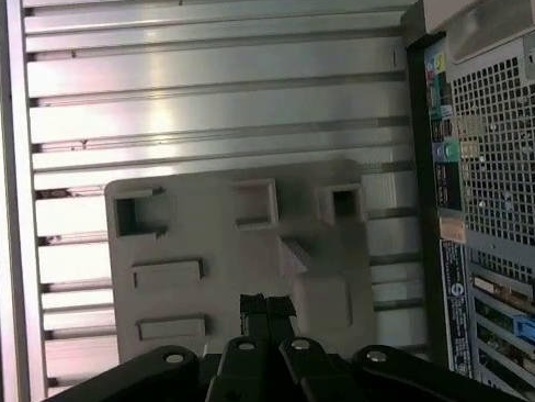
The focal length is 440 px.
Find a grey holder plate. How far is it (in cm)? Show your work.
Pixel: (219, 231)
Endpoints: (112, 279), (369, 255)
Apparent size = sqrt((369 - 112)^2 + (279 - 255)^2) = 258 px
Actual size: about 21.6 cm
Distance = focal length * actual size / apparent size = 440 * 21.6 / 258 = 36.8 cm
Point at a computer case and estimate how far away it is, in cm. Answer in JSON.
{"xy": [509, 89], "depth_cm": 25.7}
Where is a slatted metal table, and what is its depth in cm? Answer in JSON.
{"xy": [219, 44], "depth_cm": 38.0}
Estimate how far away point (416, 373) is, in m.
0.10
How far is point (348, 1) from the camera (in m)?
0.38
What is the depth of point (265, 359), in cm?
10.5
